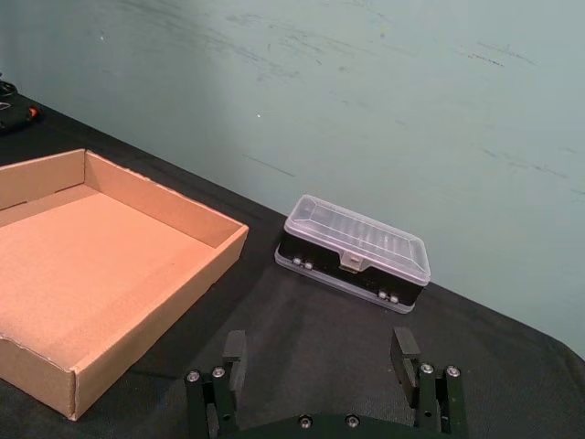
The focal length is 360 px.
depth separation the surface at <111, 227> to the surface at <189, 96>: 42 cm
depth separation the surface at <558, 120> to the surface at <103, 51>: 24 cm
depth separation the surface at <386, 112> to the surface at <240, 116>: 10 cm
